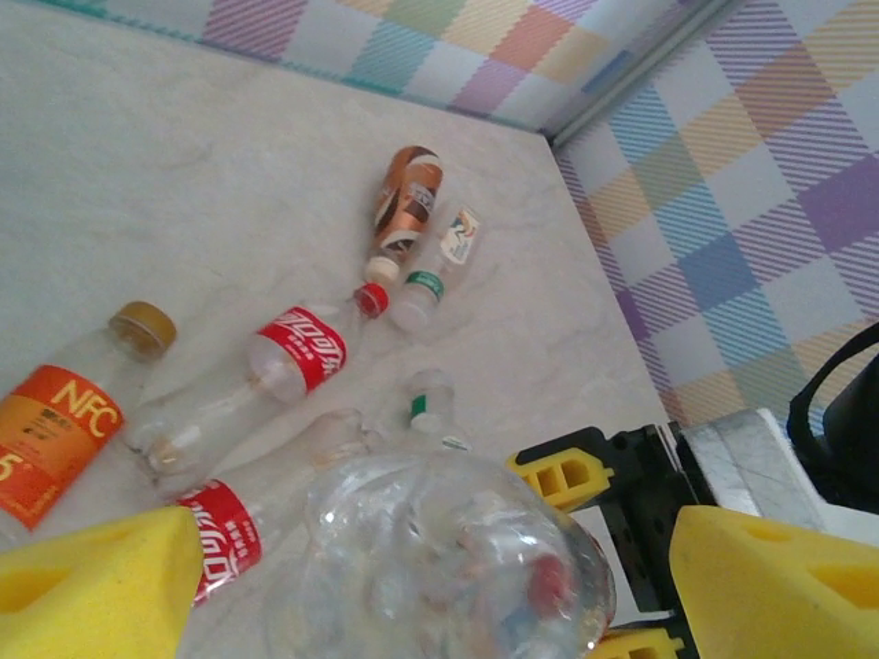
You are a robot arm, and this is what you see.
Between saying the red label at pixel column 230, row 538 is on the photo's right and saying it is on the photo's left, which is accurate, the first or the second? the second
Moving your eyes downward from the top of the picture, which do you hit first: the red label at pixel column 230, row 538 or the orange bottle at pixel column 62, row 415? the orange bottle
Wedging a spacer between the orange bottle at pixel column 62, row 415 and the red label at pixel column 230, row 538, should it be placed just left or right of the orange bottle at pixel column 62, row 415 in the image? right
If you stood in front of the camera looking at it, would the orange bottle at pixel column 62, row 415 be on your right? yes
